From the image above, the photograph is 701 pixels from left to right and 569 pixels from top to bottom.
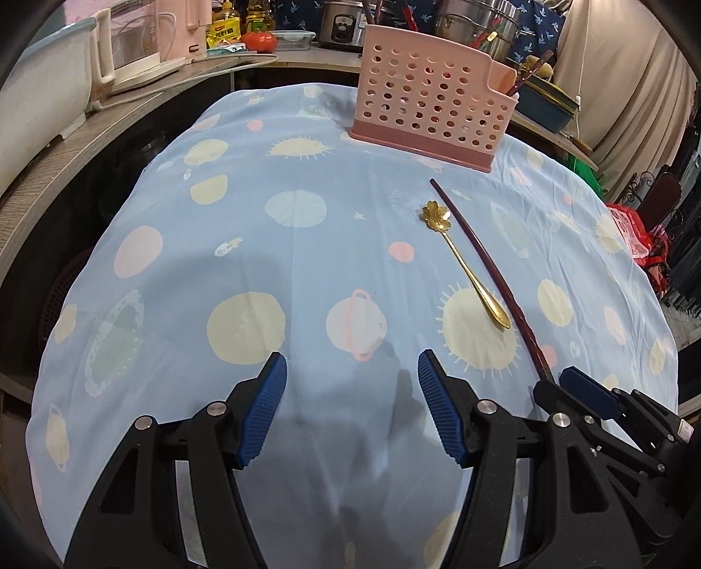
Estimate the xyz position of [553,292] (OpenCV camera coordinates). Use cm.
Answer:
(18.2, 0.7, 19.3)

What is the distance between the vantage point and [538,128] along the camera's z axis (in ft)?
1.73

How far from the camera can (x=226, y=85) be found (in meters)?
0.47

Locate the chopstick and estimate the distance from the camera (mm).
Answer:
[482,254], 202 mm

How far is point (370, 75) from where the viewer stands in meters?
0.23

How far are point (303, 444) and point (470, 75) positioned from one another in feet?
1.13

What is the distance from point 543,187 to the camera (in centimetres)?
30.9

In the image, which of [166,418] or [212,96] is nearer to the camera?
[166,418]

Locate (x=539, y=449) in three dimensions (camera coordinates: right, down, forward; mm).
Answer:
(60, 53, 58)

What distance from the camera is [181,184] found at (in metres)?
0.20

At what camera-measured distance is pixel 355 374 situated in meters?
0.14

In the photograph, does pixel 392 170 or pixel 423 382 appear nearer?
pixel 423 382

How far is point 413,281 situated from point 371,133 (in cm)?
20.8

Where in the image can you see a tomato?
(259, 40)

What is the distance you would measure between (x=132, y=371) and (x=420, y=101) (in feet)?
1.14

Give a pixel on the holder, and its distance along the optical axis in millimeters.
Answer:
(430,109), 246 millimeters

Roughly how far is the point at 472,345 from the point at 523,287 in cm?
8.3

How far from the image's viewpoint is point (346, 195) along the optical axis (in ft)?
0.72

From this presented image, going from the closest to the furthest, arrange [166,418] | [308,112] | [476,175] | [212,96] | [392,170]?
1. [166,418]
2. [392,170]
3. [476,175]
4. [308,112]
5. [212,96]

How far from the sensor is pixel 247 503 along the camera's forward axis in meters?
0.09
